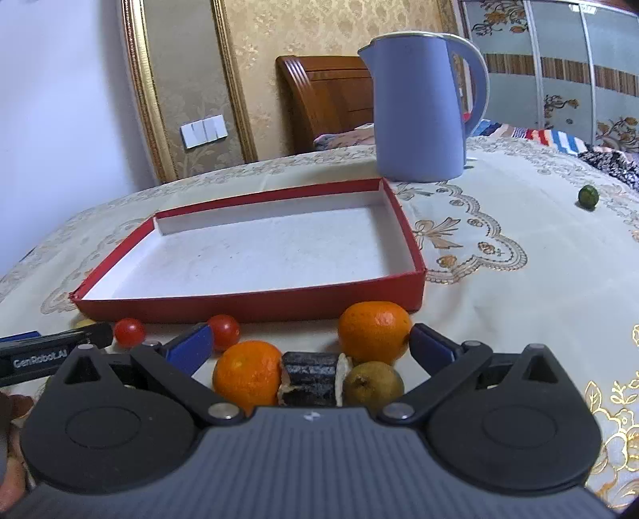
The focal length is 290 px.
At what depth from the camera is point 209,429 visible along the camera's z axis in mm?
50

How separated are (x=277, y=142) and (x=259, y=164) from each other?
0.66 metres

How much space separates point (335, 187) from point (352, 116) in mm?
1200

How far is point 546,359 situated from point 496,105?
378.4 cm

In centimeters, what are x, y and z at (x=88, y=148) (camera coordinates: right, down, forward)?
(-79.2, -37.3, 79.3)

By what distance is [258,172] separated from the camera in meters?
0.61

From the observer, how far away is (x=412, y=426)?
53 millimetres

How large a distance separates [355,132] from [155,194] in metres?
0.92

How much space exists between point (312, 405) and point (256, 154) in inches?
46.15

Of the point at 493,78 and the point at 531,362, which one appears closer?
the point at 531,362

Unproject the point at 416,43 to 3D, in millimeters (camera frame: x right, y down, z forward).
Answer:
(152, -299, 329)

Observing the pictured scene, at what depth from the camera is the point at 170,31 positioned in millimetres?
774

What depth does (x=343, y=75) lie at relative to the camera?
51.96 inches

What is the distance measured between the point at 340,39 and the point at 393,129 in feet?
4.45

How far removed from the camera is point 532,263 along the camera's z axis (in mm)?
211

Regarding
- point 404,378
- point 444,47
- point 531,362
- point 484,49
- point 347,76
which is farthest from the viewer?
point 484,49

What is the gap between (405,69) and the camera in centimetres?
35.4

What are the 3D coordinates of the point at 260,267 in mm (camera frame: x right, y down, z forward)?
(-47, 14, 282)

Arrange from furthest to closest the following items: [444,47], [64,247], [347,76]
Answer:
1. [347,76]
2. [64,247]
3. [444,47]

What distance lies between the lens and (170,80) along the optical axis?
0.85 m

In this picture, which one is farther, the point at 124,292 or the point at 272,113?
the point at 272,113

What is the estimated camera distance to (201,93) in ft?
3.11

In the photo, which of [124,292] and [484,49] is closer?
[124,292]
